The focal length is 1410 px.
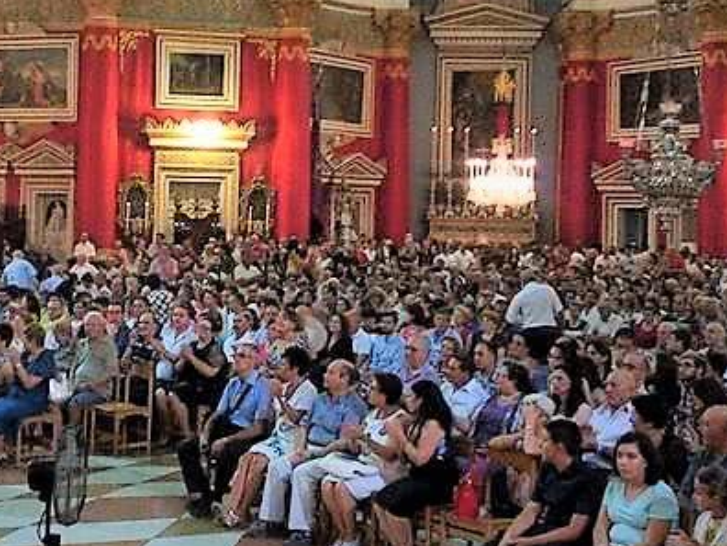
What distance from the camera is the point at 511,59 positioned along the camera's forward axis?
31.7 m

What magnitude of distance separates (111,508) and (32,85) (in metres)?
17.2

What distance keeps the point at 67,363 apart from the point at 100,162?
14.2 meters

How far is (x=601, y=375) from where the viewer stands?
1037 centimetres

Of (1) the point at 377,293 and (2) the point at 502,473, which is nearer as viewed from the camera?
(2) the point at 502,473

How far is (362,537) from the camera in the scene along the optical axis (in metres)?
9.38

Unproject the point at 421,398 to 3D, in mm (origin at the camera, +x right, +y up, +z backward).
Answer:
(339, -752, -8754)

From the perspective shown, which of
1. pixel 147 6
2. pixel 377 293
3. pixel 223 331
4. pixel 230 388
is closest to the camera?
pixel 230 388

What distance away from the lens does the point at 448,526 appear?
8611 mm

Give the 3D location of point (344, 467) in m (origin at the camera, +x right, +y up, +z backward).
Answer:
(-0.13, -1.24, -9.17)

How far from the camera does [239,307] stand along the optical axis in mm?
13948

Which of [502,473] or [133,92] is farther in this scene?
[133,92]

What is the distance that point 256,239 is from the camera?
946 inches

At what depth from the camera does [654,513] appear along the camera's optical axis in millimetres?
6912

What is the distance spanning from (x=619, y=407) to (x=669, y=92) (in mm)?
21582

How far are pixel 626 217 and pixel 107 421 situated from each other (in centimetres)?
1966

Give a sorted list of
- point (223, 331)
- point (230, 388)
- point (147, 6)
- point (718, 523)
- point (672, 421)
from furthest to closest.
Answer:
point (147, 6) → point (223, 331) → point (230, 388) → point (672, 421) → point (718, 523)

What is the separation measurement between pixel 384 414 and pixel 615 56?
2279 cm

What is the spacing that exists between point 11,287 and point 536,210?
56.2 feet

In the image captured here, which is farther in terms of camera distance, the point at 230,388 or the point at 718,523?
the point at 230,388

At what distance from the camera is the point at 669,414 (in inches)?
318

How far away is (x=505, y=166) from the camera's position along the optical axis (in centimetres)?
3008

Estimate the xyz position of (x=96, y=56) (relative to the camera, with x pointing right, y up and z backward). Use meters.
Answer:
(-4.89, 3.97, -25.40)
